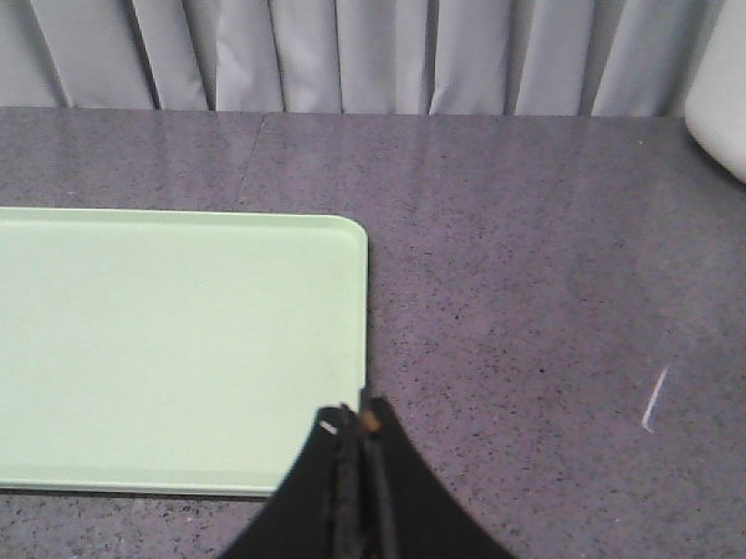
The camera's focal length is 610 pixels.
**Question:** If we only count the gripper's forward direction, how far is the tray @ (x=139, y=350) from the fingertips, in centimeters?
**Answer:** Around 26.3 centimeters to go.

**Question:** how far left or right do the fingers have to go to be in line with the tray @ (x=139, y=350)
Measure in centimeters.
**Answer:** Estimate: 13.9 centimeters left.

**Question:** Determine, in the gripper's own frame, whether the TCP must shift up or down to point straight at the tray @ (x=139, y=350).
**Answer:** Move down.

